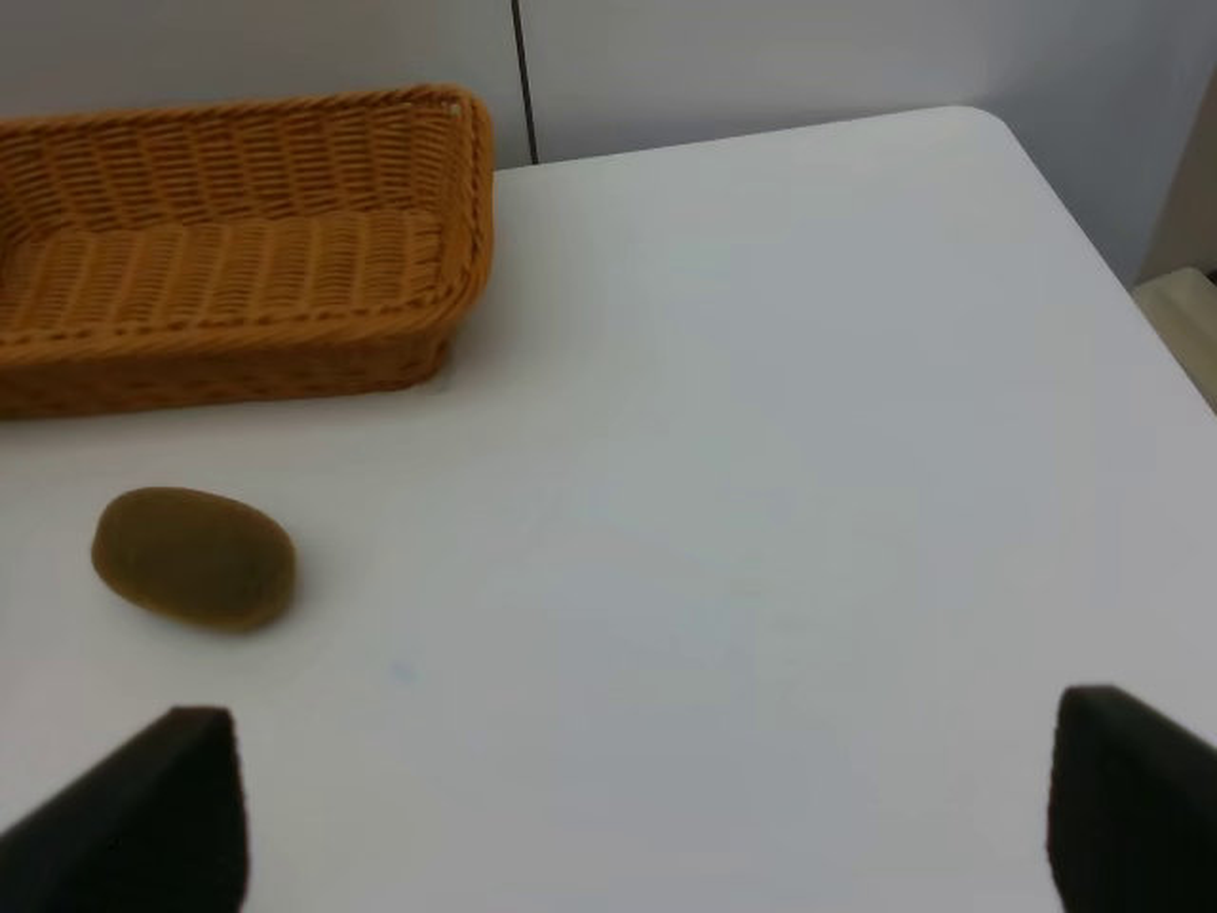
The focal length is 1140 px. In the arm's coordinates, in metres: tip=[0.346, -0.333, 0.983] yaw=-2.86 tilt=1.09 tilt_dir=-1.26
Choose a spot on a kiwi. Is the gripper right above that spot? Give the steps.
Kiwi: pixel (193, 556)
Going straight down, the gripper lands: below the picture
Gap right in the picture ~ -0.170 m
Gap up in the picture ~ 0.198 m
Picture right, in the arm's axes = (cos(yaw), sin(yaw)) = (cos(-2.86), sin(-2.86)) = (-0.961, -0.278)
Picture up, in the arm's axes = (-sin(yaw), cos(yaw)) = (0.278, -0.961)
Move = gap right * picture right + gap up * picture up = -0.170 * (-0.961, -0.278) + 0.198 * (0.278, -0.961) = (0.218, -0.143) m
New position = tip + move = (0.346, -0.333) + (0.218, -0.143) = (0.564, -0.476) m
Distance to move = sqrt(0.218**2 + (-0.143)**2) = 0.261 m
Lined up (within 0.02 m)? 0.261 >= 0.02, so no
